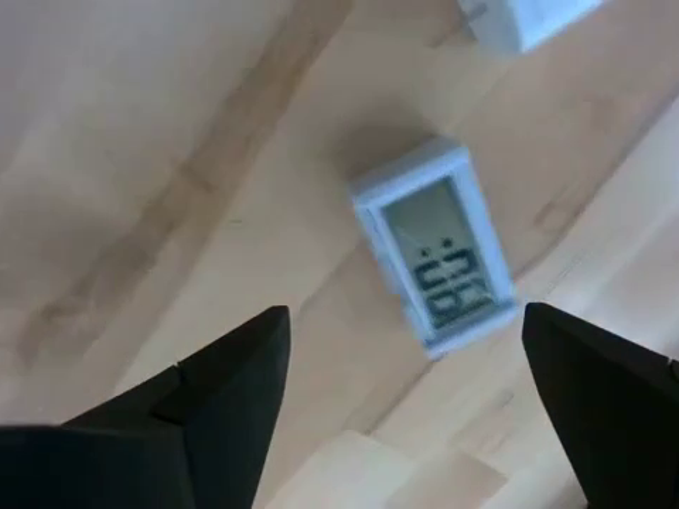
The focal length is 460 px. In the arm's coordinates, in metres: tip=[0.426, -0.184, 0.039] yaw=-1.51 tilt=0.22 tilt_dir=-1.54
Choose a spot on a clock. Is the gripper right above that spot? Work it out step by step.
Clock: at (416, 197)
Going straight down, the gripper lands at: (386, 275)
Offset right in the picture ≈ 0.008 m
Offset up in the picture ≈ 0.025 m
Picture right, in the arm's axes = (cos(yaw), sin(yaw)) = (cos(-1.51), sin(-1.51)) = (0.061, -0.998)
Picture up, in the arm's axes = (-sin(yaw), cos(yaw)) = (0.998, 0.061)
Move = offset right × picture right + offset up × picture up = 0.008 × (0.061, -0.998) + 0.025 × (0.998, 0.061) = (0.025, -0.006) m
Target = tip + move = (0.426, -0.184) + (0.025, -0.006) = (0.451, -0.190) m
Length of the move = √(0.025² + (-0.006)²) = 0.026 m
Lined up (within 0.02 m)? 0.026 ≥ 0.02, so no
